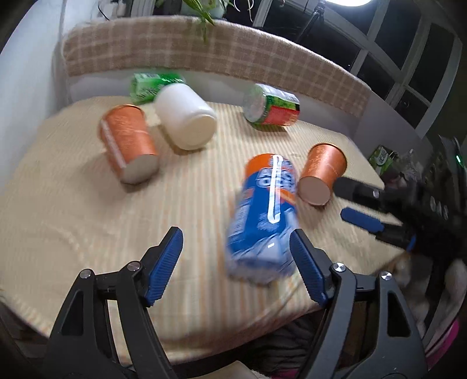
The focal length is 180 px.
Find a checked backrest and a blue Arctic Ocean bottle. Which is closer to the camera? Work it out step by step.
Checked backrest: pixel (204, 49), depth ~ 30.8 cm
Blue Arctic Ocean bottle: pixel (263, 210), depth ~ 14.1 cm
Comparison: 14.1 < 30.8
Closer: blue Arctic Ocean bottle
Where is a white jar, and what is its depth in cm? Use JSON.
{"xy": [187, 119], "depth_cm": 20.3}
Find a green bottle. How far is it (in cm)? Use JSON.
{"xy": [152, 84], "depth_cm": 28.6}
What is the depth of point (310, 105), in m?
0.457
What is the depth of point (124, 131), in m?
0.162
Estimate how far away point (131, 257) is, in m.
0.139
